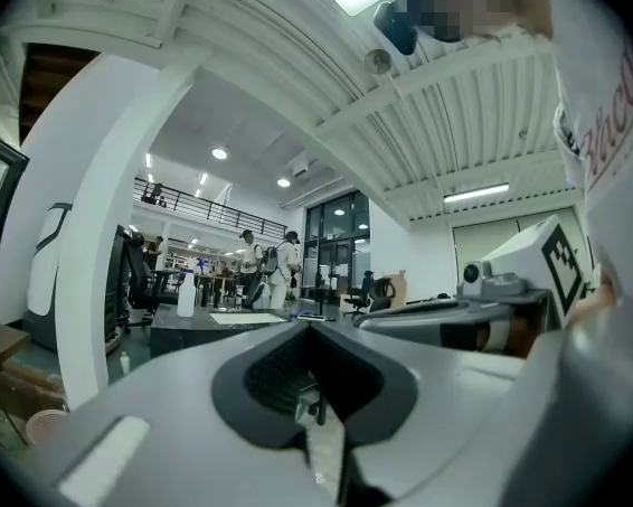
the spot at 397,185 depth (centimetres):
270.8
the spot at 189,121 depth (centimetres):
356.8
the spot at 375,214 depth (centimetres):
504.9
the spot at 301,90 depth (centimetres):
120.8
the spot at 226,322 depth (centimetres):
70.8
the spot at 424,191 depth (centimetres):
251.4
